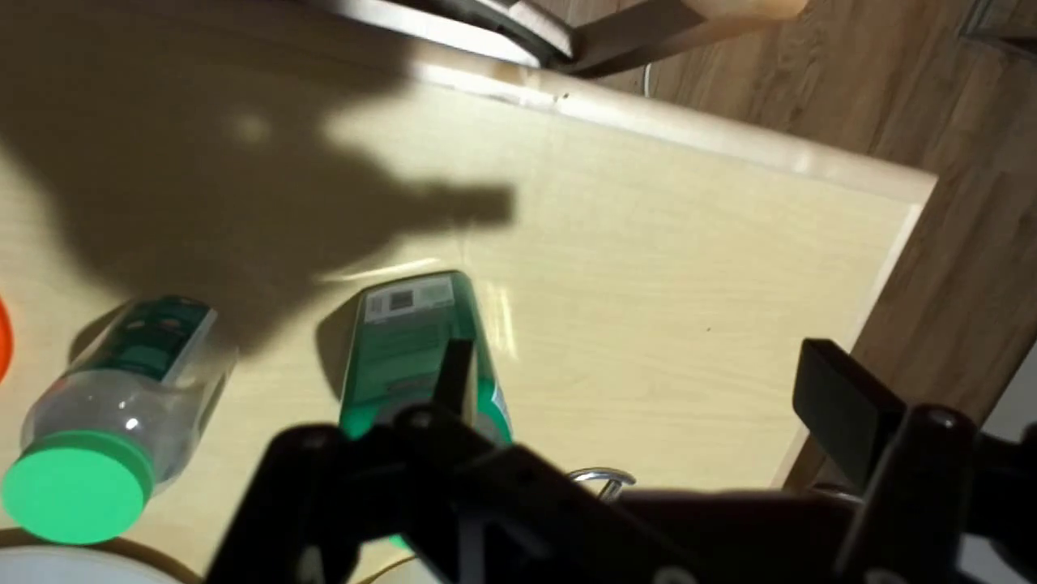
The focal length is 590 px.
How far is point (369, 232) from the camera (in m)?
0.422
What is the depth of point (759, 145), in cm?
45.6
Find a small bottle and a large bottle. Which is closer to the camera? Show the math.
Small bottle: at (133, 405), depth ≈ 30.4 cm
Large bottle: at (406, 332), depth ≈ 36.1 cm
Depths: 30.4 < 36.1
Answer: small bottle
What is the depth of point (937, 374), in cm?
169.3
